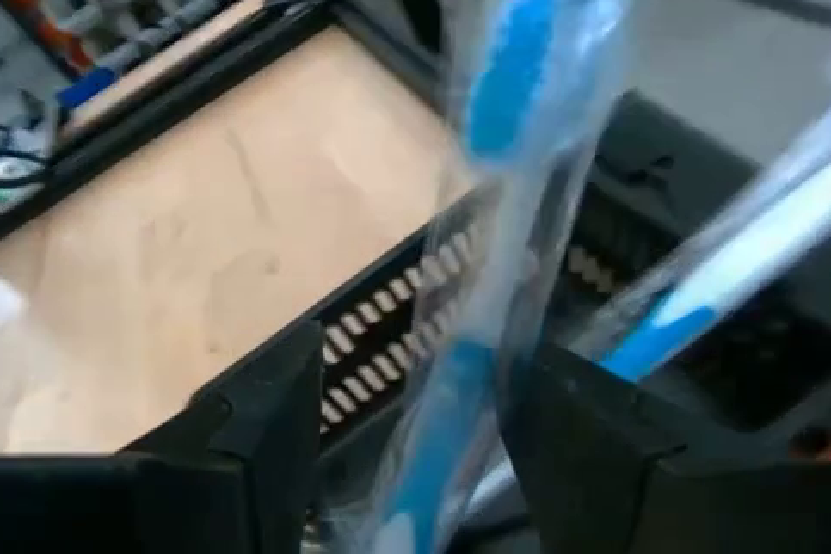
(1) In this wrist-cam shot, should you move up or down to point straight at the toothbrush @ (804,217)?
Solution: Shift up.
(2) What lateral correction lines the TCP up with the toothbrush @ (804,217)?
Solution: It comes to 0.093 m right.
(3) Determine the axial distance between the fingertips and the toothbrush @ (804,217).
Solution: About 0.025 m.
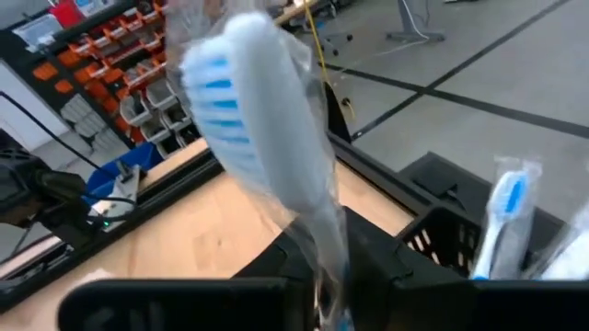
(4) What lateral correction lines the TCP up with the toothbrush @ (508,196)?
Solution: It comes to 0.104 m right.
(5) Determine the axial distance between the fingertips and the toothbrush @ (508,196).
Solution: About 0.048 m.
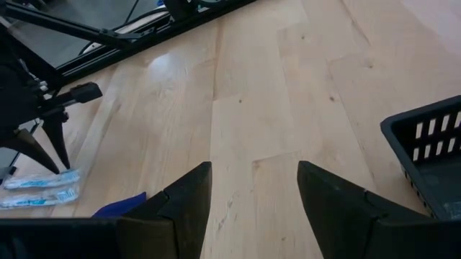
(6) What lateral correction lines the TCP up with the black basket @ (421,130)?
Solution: It comes to 0.104 m right.
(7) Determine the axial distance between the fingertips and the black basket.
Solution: About 0.035 m.
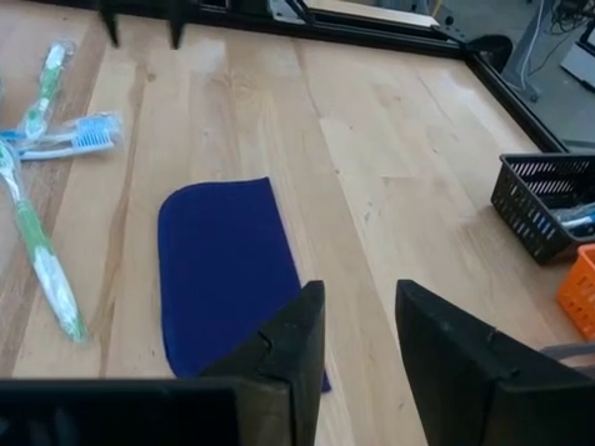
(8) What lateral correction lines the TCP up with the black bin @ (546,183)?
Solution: It comes to 0.236 m right.
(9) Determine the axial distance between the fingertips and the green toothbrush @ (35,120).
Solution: About 0.246 m.
